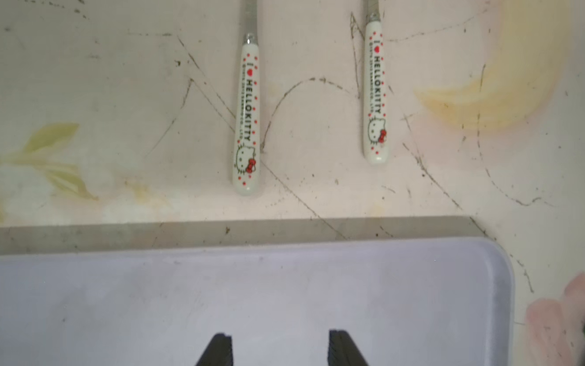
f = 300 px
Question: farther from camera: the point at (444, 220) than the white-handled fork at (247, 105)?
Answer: Yes.

